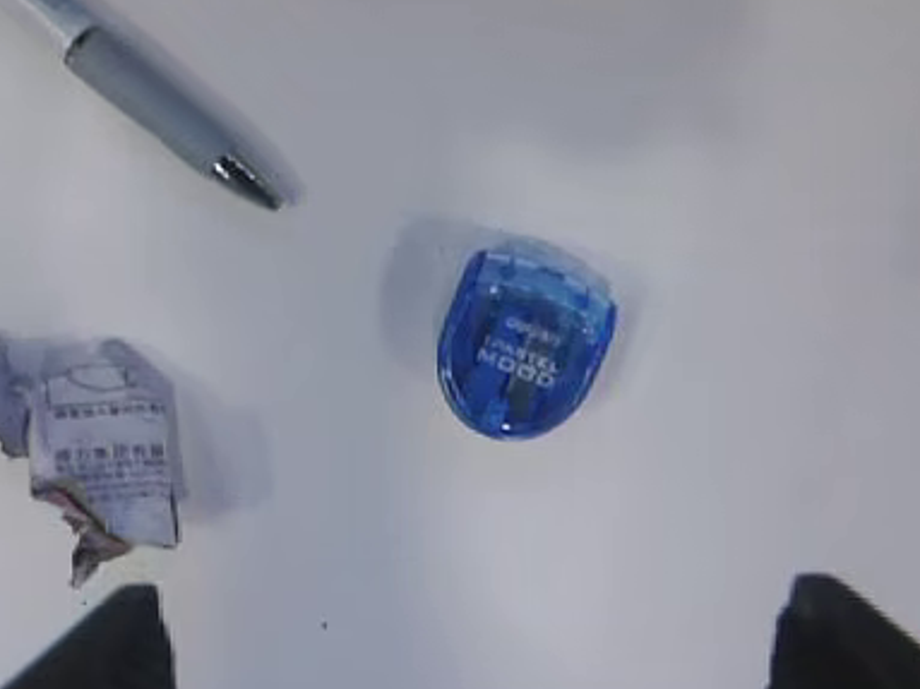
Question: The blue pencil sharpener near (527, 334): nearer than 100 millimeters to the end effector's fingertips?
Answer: nope

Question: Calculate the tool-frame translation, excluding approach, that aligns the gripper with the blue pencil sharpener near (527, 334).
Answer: 17 millimeters to the right / 28 millimeters down

